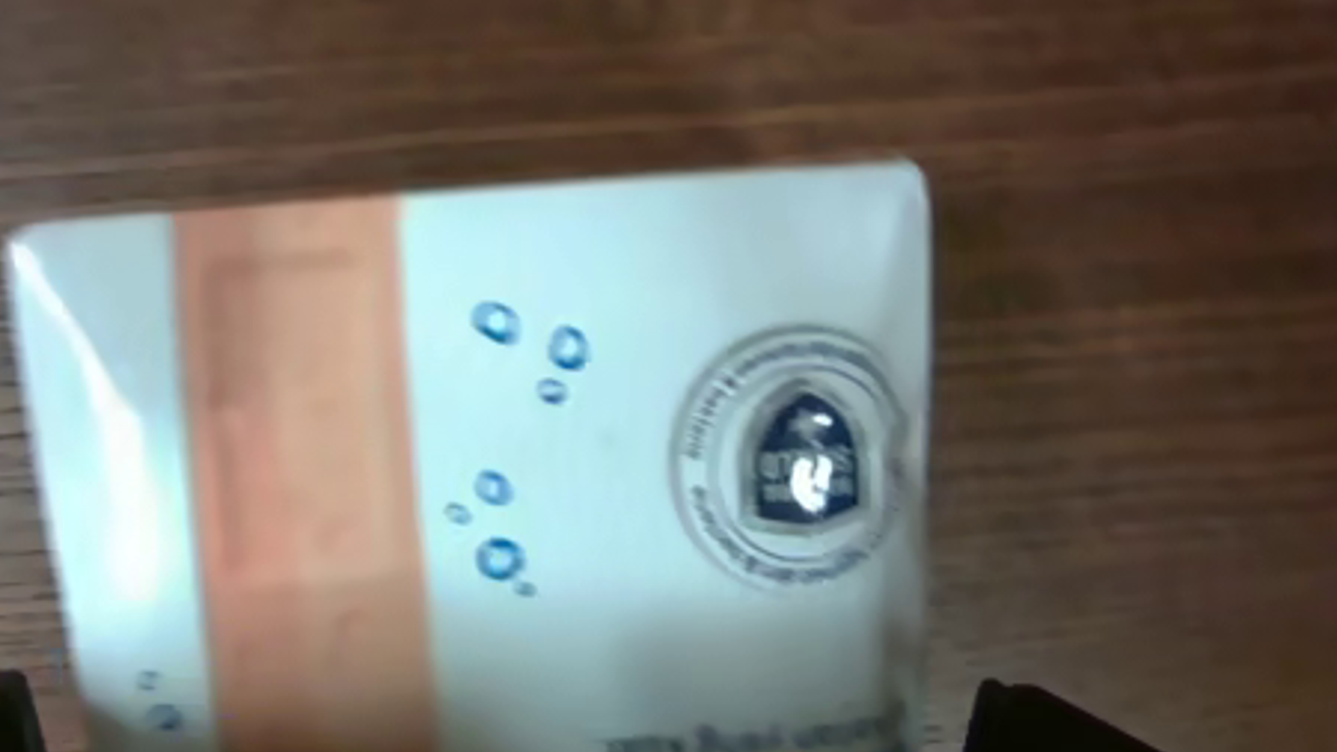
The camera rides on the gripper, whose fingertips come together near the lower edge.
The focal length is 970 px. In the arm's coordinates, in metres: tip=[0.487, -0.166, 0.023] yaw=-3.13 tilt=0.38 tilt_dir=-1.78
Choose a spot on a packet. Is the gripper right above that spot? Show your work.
Packet: pixel (482, 438)
Where the gripper would land: (527, 724)
Error right in the picture ≈ -0.005 m
Error up in the picture ≈ 0.030 m
Picture right, in the arm's axes = (cos(yaw), sin(yaw)) = (cos(-3.13), sin(-3.13)) = (-1.000, -0.012)
Picture up, in the arm's axes = (-sin(yaw), cos(yaw)) = (0.012, -1.000)
Move = error right × picture right + error up × picture up = -0.005 × (-1.000, -0.012) + 0.030 × (0.012, -1.000) = (0.005, -0.030) m
Target = tip + move = (0.487, -0.166) + (0.005, -0.030) = (0.492, -0.196) m
Length of the move = √(0.005² + (-0.030)²) = 0.030 m
Lined up (within 0.02 m)? 0.030 ≥ 0.02, so no
